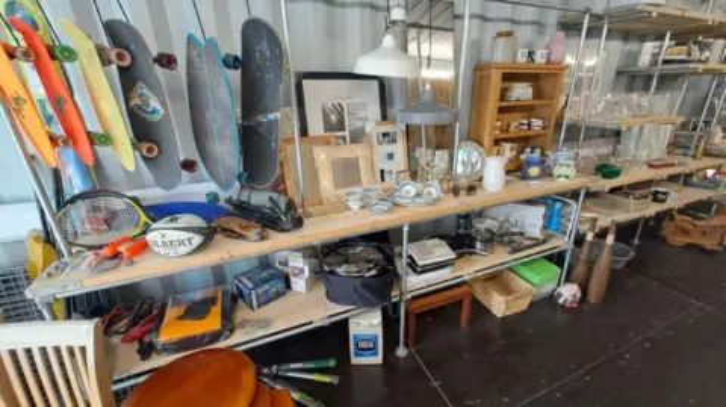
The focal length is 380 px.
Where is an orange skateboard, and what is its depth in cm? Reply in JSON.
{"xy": [58, 88], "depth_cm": 135.1}
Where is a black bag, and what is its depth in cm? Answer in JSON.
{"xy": [357, 274], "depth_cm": 187.8}
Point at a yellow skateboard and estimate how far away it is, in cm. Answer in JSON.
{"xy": [103, 91], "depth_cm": 141.0}
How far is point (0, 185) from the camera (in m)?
1.739
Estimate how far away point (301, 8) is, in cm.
197.1
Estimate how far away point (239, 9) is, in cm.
186.9
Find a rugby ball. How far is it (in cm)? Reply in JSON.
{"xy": [179, 235], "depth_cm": 147.5}
